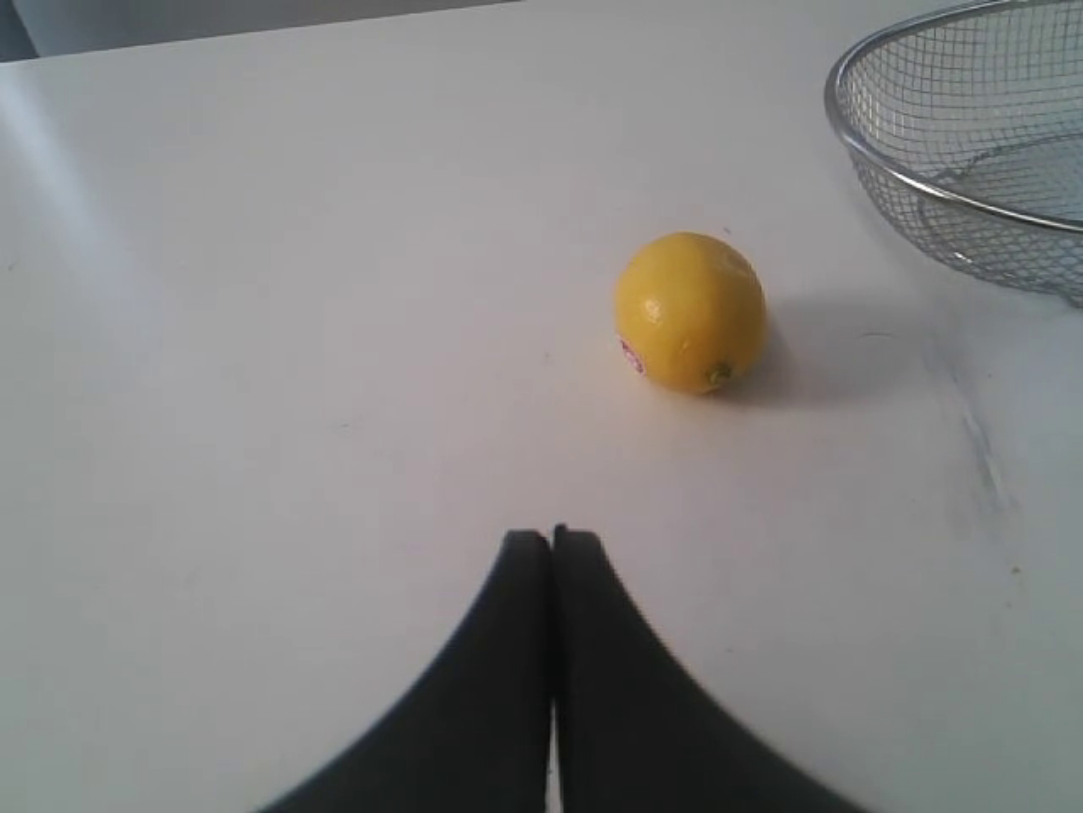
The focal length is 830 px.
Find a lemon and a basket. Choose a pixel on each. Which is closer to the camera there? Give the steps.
Lemon: at (689, 304), depth ≈ 28.8 cm
Basket: at (956, 105), depth ≈ 43.7 cm
Depths: 28.8 < 43.7
Answer: lemon
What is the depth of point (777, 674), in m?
0.23
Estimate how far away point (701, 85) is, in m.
0.53
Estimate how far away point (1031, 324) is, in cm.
33.4
